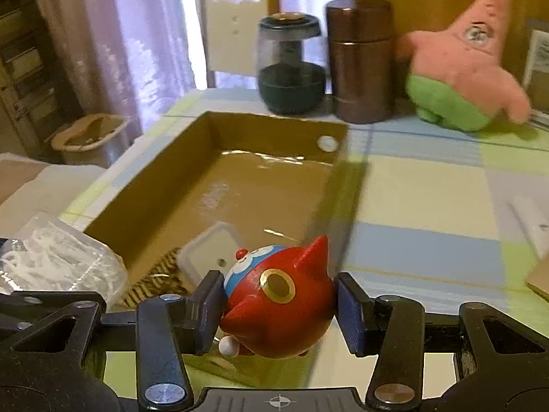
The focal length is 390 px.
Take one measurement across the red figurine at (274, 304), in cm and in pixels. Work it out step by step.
True size ≈ 3.8 cm
Edge pixels: (266, 246), (282, 357)
Size in the image = √((282 - 266)² + (357 - 246)²) = 112 px
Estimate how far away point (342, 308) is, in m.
0.12
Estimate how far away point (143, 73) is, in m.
1.81
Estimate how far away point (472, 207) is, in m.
0.43
